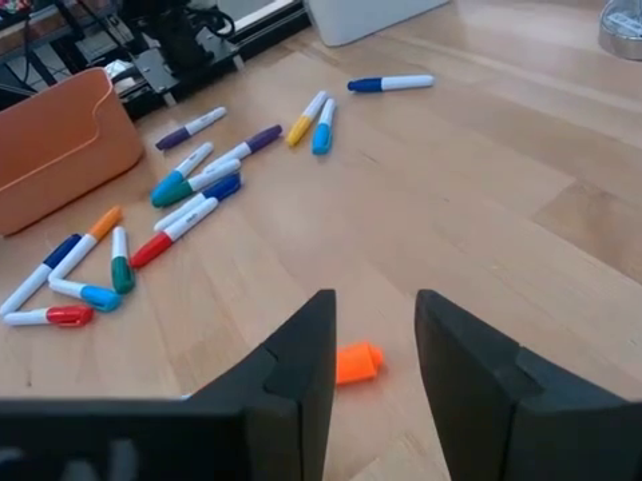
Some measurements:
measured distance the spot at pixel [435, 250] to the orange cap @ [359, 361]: 0.090 m
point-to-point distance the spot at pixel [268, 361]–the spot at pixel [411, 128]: 0.335 m
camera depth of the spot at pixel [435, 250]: 0.272 m
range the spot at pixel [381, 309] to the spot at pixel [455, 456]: 0.175 m
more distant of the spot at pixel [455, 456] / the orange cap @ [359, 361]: The orange cap @ [359, 361]
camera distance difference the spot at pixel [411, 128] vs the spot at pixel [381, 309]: 0.117 m
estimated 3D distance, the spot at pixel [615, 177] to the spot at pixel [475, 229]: 0.095 m
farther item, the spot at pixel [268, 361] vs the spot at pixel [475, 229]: The spot at pixel [475, 229]
